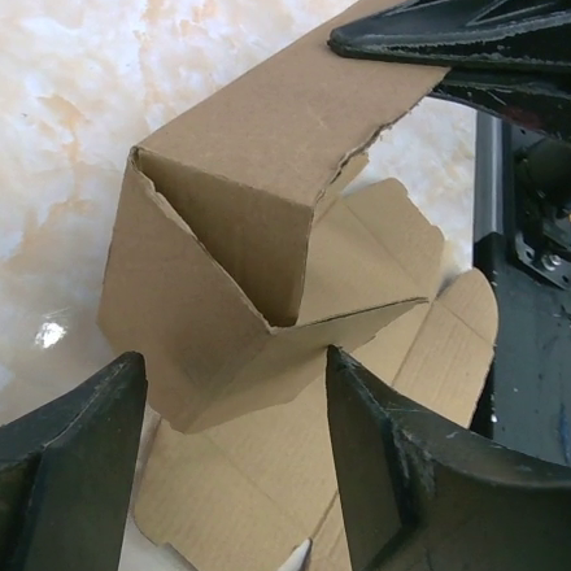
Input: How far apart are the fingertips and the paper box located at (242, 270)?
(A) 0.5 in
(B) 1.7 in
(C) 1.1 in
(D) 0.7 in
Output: B
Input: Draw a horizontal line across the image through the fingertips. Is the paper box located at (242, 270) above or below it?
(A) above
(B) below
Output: A
